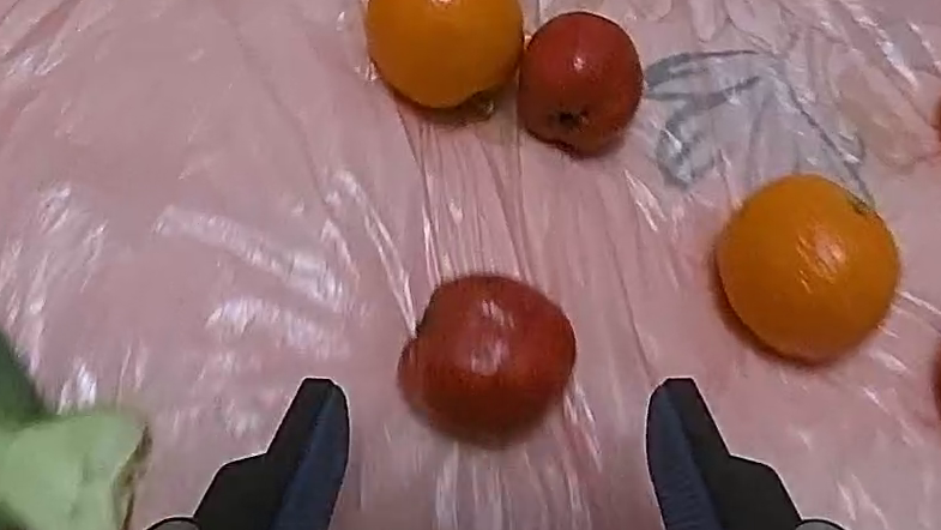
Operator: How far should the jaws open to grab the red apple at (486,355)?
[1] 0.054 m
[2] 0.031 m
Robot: [2] 0.031 m
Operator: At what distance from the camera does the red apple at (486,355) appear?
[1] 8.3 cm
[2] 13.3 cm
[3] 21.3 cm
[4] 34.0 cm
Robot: [2] 13.3 cm
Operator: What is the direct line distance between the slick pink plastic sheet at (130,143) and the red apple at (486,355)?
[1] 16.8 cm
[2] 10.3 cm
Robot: [2] 10.3 cm
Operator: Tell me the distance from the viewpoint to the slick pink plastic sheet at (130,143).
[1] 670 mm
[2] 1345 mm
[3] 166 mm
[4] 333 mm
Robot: [3] 166 mm
